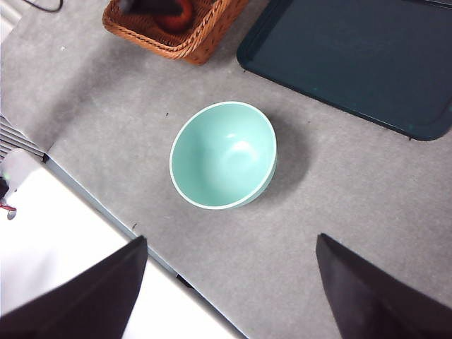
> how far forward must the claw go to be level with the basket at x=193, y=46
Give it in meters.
0.312m
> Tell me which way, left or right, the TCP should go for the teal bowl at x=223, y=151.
Left
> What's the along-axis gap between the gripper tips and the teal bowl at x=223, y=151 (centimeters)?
26.2cm
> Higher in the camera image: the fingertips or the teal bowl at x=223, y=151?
The teal bowl at x=223, y=151
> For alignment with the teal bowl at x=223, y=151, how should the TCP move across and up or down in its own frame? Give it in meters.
Left by 0.010m / down by 0.048m
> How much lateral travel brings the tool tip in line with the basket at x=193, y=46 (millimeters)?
Left by 46mm
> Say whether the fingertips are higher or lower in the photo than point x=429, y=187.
Lower
